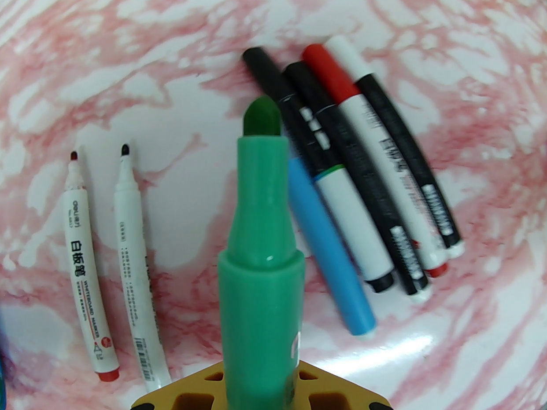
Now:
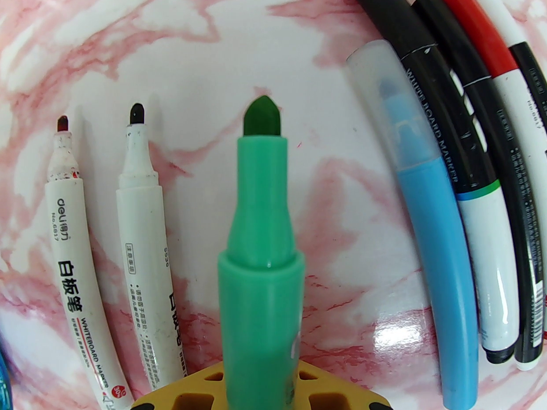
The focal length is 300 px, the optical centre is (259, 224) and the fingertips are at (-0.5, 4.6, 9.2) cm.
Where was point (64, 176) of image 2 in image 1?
[77, 187]
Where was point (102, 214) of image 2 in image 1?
[100, 214]
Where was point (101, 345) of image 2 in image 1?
[95, 304]
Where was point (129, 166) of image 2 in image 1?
[122, 178]
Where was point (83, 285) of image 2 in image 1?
[86, 258]
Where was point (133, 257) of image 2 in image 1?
[124, 232]
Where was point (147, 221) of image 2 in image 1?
[133, 211]
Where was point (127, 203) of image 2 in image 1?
[122, 199]
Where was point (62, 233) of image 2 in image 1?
[75, 222]
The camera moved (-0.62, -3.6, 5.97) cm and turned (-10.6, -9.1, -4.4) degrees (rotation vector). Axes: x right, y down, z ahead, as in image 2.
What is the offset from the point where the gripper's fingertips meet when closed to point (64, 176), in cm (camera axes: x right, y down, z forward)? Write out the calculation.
Same point in image 1: (77, 187)
Lens distortion: too large to triangulate
Estimated depth ≈ 8.4 cm
Right of the camera ≈ -6.7 cm
Down from the camera ≈ -1.7 cm
From the fingertips = (right, down, depth) - fingertips = (-6.7, -1.7, 8.4) - (-0.5, 4.6, 9.2) = (-6.2, -6.3, -0.8) cm
If I closed now, would that point be between the fingertips? no
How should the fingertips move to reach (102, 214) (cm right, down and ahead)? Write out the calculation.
Same point in image 1: (100, 214)
Lens distortion: small
Corrected for the turn = (100, 214) rotated by (10.6, 9.1, 4.4) degrees = (157, 150)
Disparity in y = 150 - 214 = -64 px
Pixels from centre = 150 - 224 = -74 px
Depth = (focal length * move down - pixels from centre * move ahead) / disparity = (300 * (-3.6) - (-74) * 5.97) / (-64) = (-1080 - (-441.78)) / (-64) = -638.22 / (-64) = 10.0 cm
Right of the camera ≈ -5.9 cm
Down from the camera ≈ -0.4 cm
From the fingertips = (right, down, depth) - fingertips = (-5.9, -0.4, 10.0) - (-0.5, 4.6, 9.2) = (-5.4, -5.0, 0.8) cm
If I closed now, would that point be between the fingertips? no
